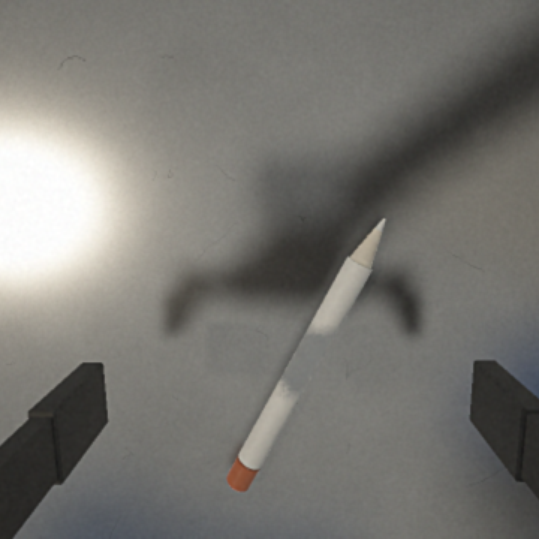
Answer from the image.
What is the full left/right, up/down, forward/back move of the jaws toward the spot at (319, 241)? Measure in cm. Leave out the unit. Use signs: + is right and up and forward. [+1.1, +3.6, +3.8]
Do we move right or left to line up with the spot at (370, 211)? right
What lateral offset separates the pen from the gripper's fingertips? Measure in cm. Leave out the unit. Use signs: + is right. +0.5
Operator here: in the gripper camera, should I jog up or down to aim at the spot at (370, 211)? up
